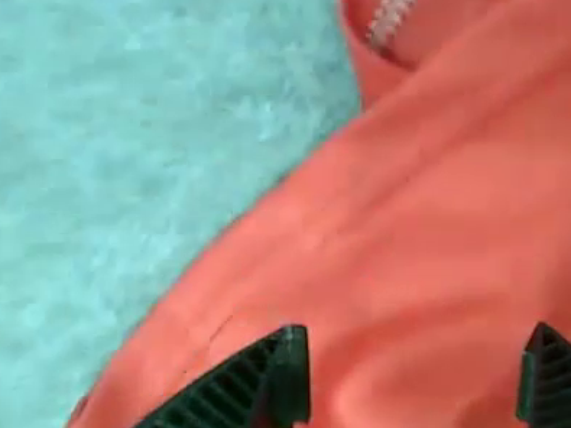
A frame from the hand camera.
> What's the depth of point (130, 62) in this frame? Give it in cm. Say it as you would aloud.
Fifteen centimetres
> Where along the depth axis is point (347, 64), counting from the camera? Give it in cm. Say it as you would aloud.
Fourteen centimetres
> Which has the lower depth value, point (205, 39) or point (541, 346)?
Point (541, 346)
